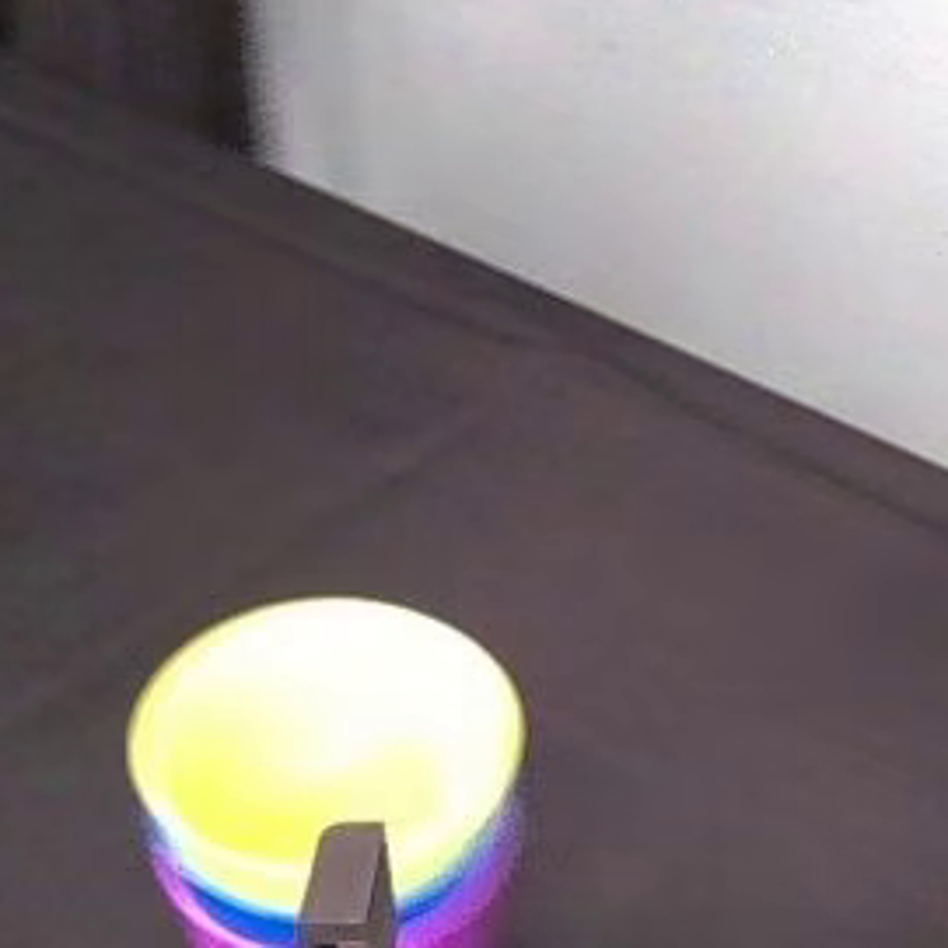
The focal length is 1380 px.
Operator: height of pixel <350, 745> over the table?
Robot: 9.8 cm
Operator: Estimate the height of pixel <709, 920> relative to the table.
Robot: 0.0 cm
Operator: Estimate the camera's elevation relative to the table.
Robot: 28.2 cm
